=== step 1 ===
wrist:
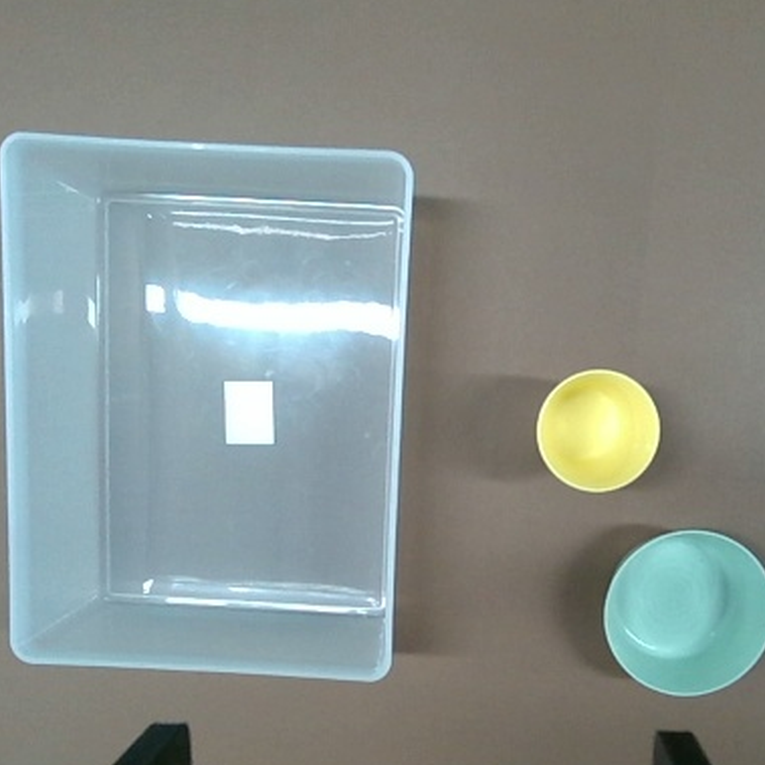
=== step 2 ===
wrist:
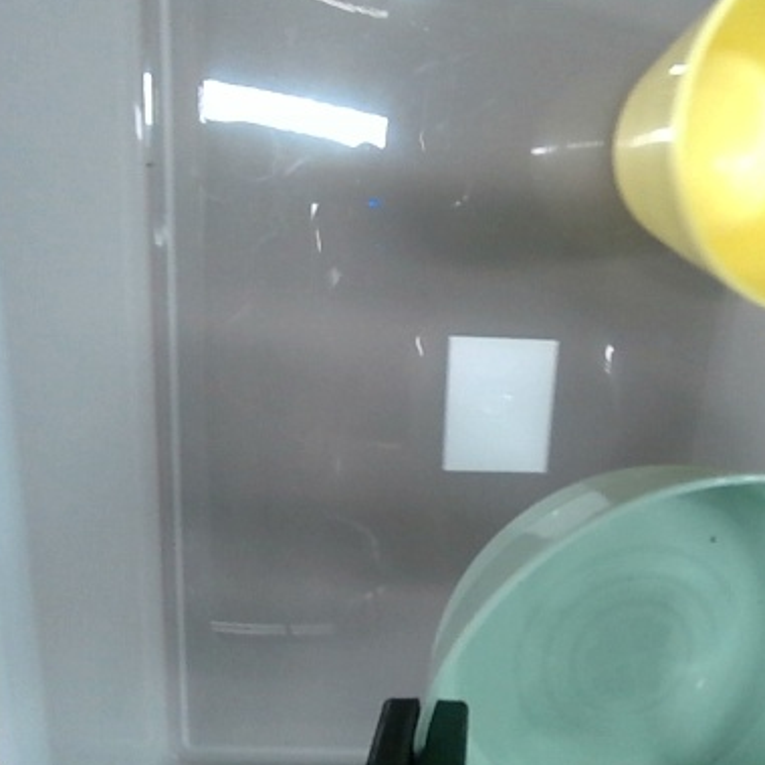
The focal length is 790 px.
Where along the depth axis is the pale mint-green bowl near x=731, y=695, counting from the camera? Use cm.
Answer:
20.2
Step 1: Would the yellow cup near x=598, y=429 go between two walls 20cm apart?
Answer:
Yes
